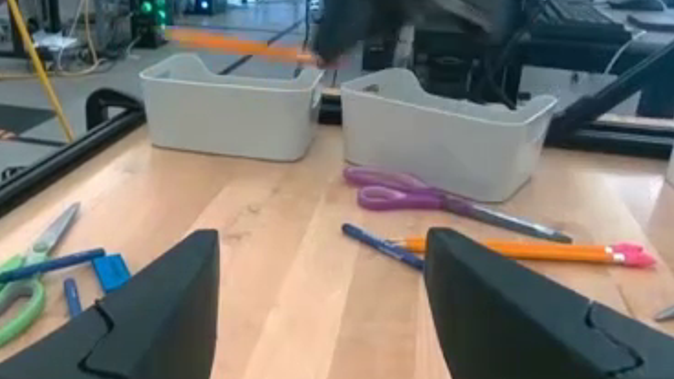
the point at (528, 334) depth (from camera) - 3.0 in
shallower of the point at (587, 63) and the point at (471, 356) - The point at (471, 356)
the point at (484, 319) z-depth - 3.4 in
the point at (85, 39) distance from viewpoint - 167.5 in
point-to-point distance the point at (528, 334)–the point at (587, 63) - 44.2 in
